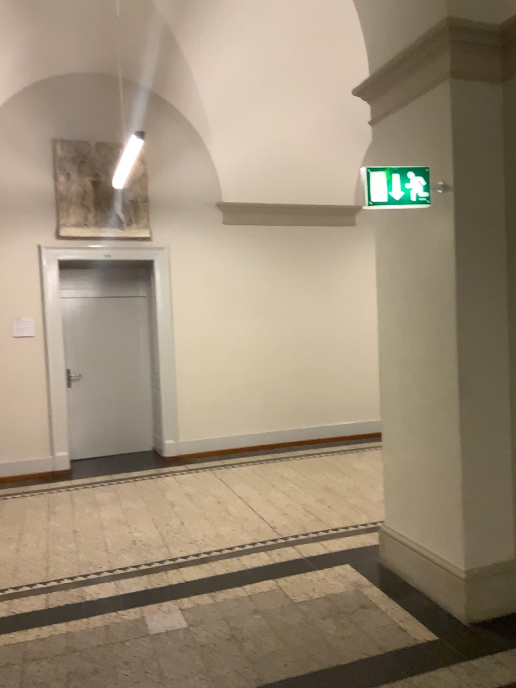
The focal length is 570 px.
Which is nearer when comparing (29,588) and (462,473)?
(462,473)

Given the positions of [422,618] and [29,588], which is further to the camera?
[29,588]

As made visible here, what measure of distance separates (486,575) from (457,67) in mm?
2618

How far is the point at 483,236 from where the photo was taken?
116 inches

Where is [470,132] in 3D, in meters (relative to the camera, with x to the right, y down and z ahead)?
(1.10, -1.06, 2.94)

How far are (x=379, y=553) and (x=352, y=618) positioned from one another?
2.89 feet

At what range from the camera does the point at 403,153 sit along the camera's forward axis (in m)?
3.30

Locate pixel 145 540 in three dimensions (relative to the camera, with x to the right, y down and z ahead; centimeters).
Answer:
(-80, 147, 410)

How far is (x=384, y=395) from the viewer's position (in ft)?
11.9

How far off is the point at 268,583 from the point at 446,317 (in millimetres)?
1893

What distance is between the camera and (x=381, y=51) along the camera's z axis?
11.1 feet

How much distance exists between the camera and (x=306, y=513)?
453cm

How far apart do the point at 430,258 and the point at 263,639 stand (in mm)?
2149

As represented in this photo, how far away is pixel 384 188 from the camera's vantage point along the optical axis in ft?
9.50

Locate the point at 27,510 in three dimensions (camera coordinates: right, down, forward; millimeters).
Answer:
(-1914, 1449, 4738)

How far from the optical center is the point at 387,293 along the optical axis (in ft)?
11.7

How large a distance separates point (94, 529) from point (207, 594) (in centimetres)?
136

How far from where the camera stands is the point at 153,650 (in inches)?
107

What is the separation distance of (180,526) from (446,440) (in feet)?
7.29

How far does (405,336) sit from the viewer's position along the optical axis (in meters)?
3.34
